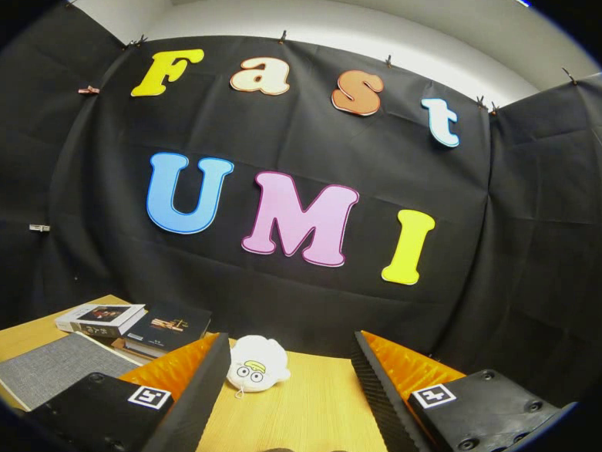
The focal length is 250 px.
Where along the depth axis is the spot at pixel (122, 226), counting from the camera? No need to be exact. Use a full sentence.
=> By my estimate, the spot at pixel (122, 226) is 80 centimetres from the camera.
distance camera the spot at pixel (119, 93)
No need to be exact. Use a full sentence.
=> The spot at pixel (119, 93) lies at roughly 82 centimetres from the camera.
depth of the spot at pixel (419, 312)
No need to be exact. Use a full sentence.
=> The camera sees the spot at pixel (419, 312) at a depth of 89 centimetres.
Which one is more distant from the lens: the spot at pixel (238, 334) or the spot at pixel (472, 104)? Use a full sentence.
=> Checking the spot at pixel (238, 334) against the spot at pixel (472, 104), the farther from the camera turns out to be the spot at pixel (472, 104).
